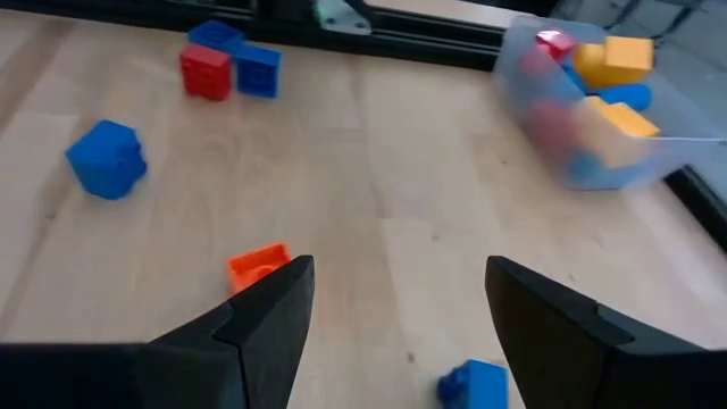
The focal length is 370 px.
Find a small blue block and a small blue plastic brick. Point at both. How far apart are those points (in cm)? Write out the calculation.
Small blue block: at (258, 60), depth ≈ 28.3 cm
Small blue plastic brick: at (105, 157), depth ≈ 19.7 cm
Gap across the image ≈ 10.3 cm
Depth gap = 28.3 − 19.7 = 8.6 cm
Straight-line distance = √(gap across the image² + depth gap²) = √(10.3² + 8.6²) = 13.4 cm
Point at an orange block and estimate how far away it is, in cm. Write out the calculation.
Pixel: (251, 266)
Edge pixels: (230, 277), (287, 249)
Apparent size = √((287 − 230)² + (277 − 249)²) = 64 px
Real size ≈ 3.1 cm
Depth = focal length × real size / apparent size = 370 × 3.1 / 64 = 17.9 cm
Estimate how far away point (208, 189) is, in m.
0.236
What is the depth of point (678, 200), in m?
0.345
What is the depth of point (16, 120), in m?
0.236
